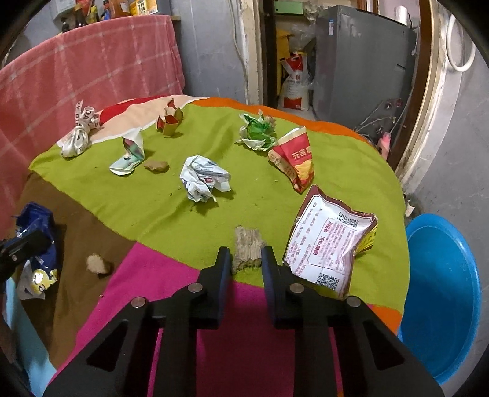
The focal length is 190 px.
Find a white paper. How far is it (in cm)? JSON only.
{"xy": [201, 174], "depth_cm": 14.8}
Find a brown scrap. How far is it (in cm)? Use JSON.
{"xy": [250, 243], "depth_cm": 12.4}
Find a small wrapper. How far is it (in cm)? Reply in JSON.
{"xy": [291, 156], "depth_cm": 14.5}
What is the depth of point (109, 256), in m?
0.112
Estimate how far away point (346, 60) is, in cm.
61.3
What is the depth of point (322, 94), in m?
0.968
